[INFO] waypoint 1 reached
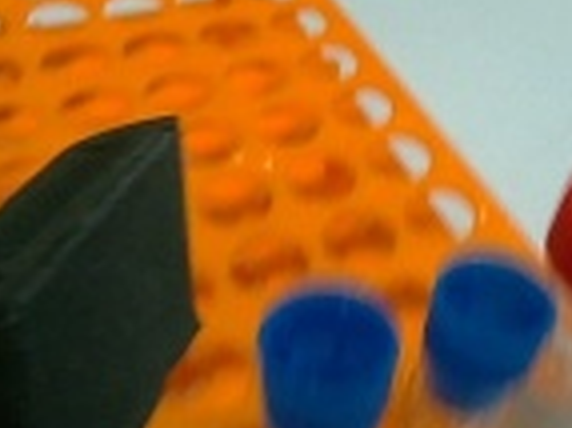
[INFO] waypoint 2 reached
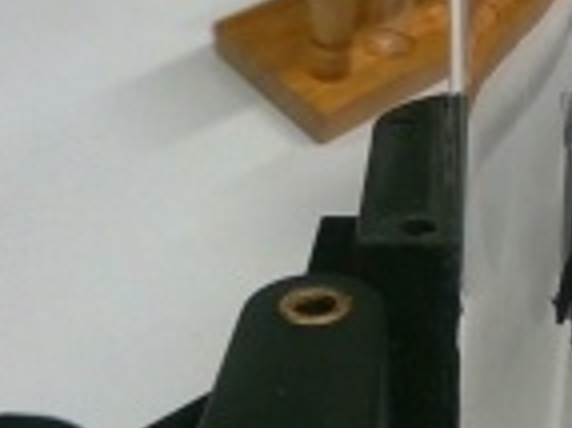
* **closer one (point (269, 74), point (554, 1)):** Point (554, 1)
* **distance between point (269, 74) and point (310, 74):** 1.4 cm
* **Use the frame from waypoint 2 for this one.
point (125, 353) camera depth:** 25.5 cm
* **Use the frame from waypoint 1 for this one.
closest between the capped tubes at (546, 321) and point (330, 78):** The capped tubes at (546, 321)
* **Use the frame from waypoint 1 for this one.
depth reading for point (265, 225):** 21.1 cm
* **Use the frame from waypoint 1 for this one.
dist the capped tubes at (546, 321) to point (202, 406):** 8.8 cm
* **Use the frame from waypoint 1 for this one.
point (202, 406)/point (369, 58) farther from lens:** Point (369, 58)
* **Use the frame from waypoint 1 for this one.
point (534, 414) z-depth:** 13.4 cm
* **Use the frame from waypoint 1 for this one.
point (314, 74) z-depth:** 25.9 cm
